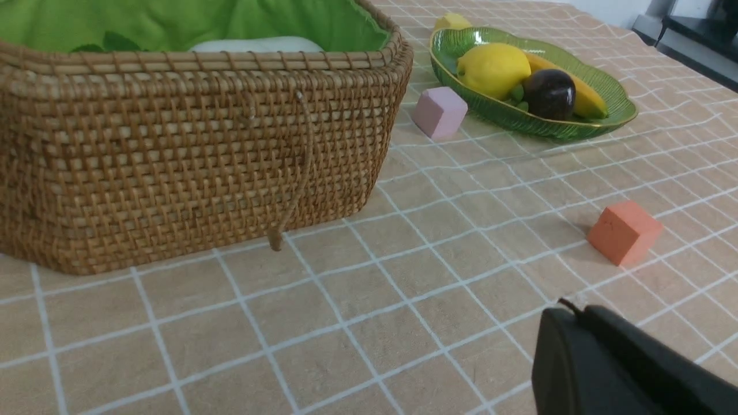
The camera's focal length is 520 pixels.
(1) For a person standing opposite the camera and facing it, which side of the orange cube near (623,231) is the pink cube near (440,110) on from their point of view, left or right?
a) left
b) right
Solution: b) right
(2) Which direction, left or right, must x grow across the image so that the pink cube near (440,110) gets a smaller x than the orange cube near (623,231)?
a) left
b) right
Solution: b) right
(3) If a banner gradually covered the image from the top down, which of the orange cube near (623,231) or the pink cube near (440,110) would be hidden first?
a) the orange cube
b) the pink cube
Solution: b) the pink cube
(4) If pixel rows were numbered from the bottom of the photo upward, which of the pink cube near (440,110) or the orange cube near (623,231) would sit on a higher-numbered row?
a) the orange cube
b) the pink cube
Solution: b) the pink cube
